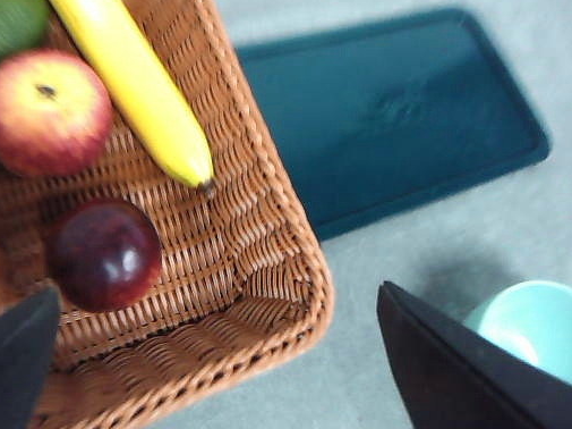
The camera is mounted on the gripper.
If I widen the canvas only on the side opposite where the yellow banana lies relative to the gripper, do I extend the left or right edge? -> right
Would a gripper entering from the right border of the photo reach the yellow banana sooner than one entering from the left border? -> no
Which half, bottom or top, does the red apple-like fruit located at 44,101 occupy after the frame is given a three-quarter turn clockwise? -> bottom
